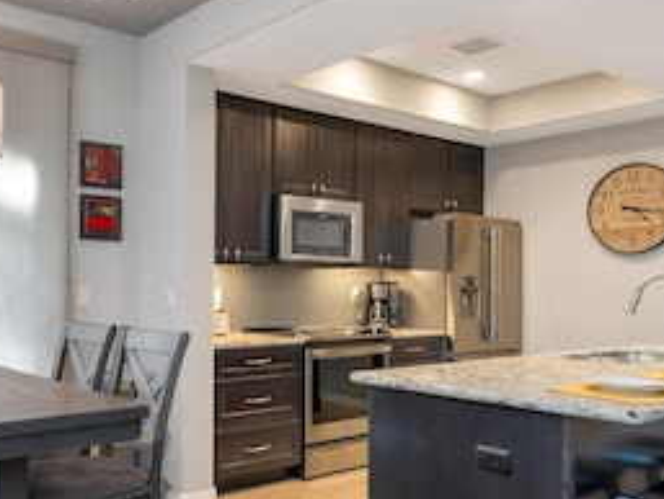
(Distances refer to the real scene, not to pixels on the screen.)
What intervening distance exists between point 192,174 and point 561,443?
238 cm

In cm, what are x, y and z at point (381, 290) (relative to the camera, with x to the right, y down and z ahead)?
(34, 33, 551)

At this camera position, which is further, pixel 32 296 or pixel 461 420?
pixel 32 296

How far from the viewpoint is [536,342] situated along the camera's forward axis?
5.82m

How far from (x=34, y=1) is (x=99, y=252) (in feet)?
4.35

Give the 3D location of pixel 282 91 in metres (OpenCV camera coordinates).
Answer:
(-0.32, -0.95, 4.39)

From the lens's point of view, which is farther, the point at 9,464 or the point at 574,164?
the point at 574,164

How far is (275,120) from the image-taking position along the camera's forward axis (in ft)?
15.1

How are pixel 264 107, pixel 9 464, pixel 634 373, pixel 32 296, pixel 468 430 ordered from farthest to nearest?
1. pixel 264 107
2. pixel 32 296
3. pixel 634 373
4. pixel 468 430
5. pixel 9 464

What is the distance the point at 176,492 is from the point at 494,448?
6.82 feet

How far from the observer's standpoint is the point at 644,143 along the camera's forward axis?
5.33 m

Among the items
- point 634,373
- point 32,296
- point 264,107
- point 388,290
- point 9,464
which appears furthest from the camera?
point 388,290

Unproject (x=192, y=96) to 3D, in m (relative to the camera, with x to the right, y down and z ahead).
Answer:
(-0.76, -0.81, 3.80)

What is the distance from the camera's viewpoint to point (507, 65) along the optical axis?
485 cm

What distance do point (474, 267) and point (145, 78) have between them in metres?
2.72

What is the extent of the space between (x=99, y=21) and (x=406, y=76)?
2109 millimetres

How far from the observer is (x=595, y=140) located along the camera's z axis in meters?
5.59

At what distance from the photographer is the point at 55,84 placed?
3688 millimetres

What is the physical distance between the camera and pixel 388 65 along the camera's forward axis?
485 cm

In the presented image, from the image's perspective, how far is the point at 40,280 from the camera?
3564 millimetres

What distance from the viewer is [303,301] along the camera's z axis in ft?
17.0

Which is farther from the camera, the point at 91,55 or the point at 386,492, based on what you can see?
the point at 91,55

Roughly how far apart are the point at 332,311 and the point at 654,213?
2.32 meters
